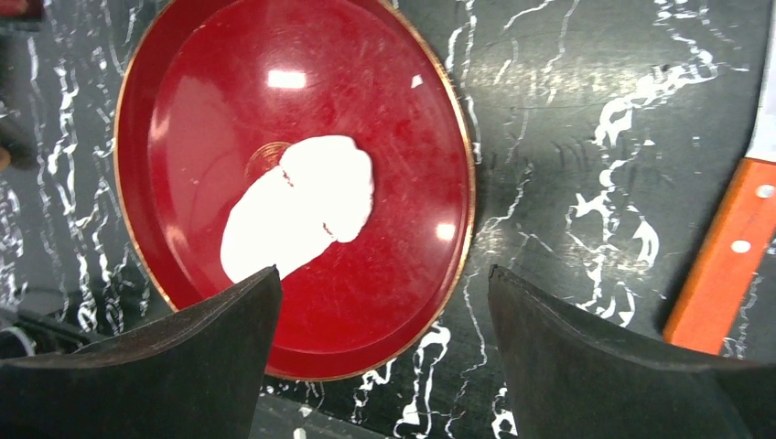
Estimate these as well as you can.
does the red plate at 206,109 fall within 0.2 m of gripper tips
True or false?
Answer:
false
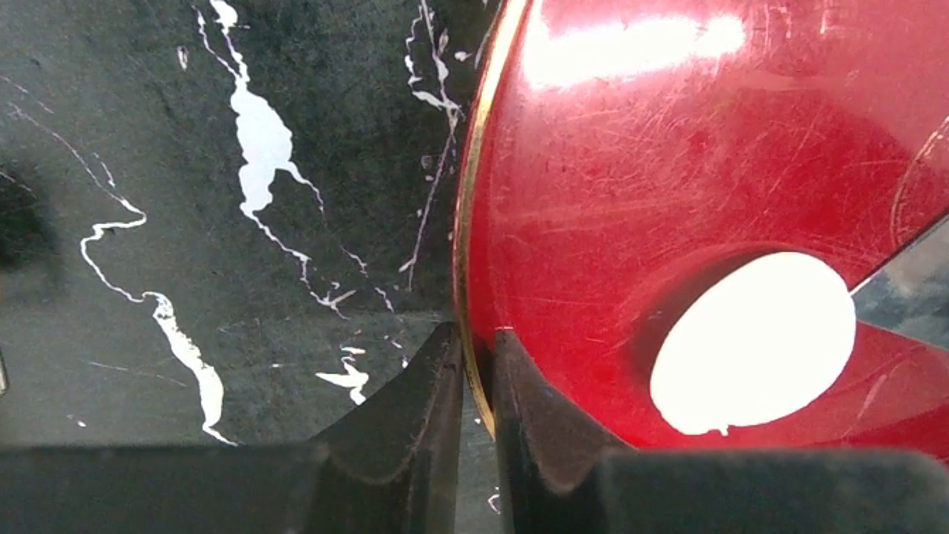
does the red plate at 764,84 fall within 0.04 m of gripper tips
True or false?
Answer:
false
